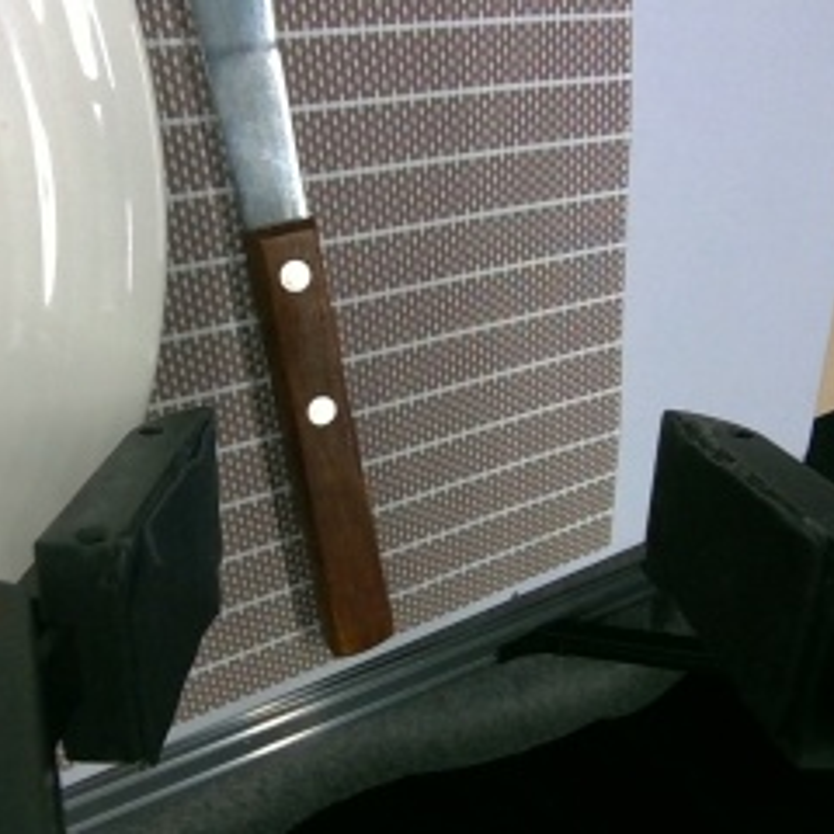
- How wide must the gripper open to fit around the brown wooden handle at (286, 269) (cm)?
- Around 1.3 centimetres.
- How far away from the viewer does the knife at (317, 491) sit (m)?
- Around 0.156 metres.
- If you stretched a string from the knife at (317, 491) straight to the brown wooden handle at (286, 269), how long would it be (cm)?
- Around 4.6 centimetres.
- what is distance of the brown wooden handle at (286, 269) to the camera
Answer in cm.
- Around 13.9 centimetres.
